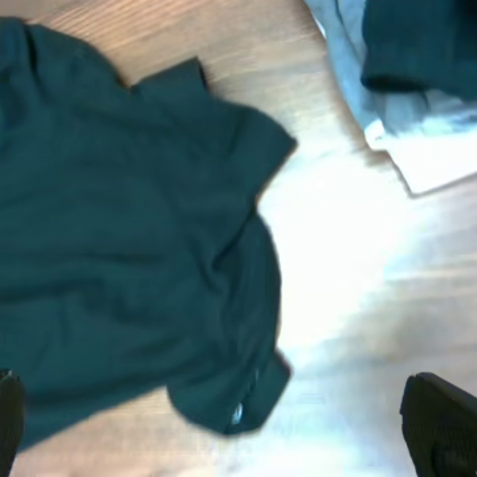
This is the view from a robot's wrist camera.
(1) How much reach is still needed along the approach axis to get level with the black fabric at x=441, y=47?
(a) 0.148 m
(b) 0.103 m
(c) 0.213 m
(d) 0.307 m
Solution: (c) 0.213 m
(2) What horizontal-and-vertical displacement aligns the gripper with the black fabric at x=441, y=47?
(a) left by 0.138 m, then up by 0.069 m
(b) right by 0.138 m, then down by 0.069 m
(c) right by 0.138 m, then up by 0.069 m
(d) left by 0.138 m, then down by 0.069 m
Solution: (c) right by 0.138 m, then up by 0.069 m
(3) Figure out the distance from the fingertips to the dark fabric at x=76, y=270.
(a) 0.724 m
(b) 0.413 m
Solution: (b) 0.413 m
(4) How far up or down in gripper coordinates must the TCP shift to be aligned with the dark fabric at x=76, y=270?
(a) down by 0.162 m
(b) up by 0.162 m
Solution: (a) down by 0.162 m
